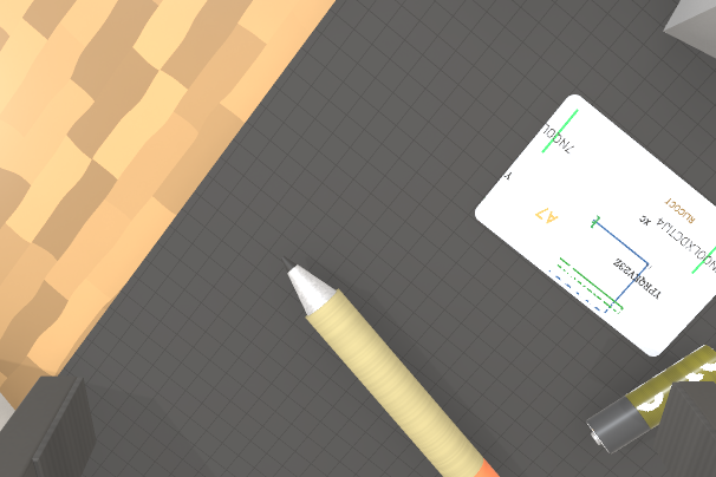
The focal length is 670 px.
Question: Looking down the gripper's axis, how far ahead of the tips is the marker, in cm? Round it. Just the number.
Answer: 9

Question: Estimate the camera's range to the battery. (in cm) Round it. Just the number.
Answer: 23

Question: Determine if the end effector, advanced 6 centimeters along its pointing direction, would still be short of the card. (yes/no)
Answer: yes

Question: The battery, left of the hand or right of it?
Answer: right

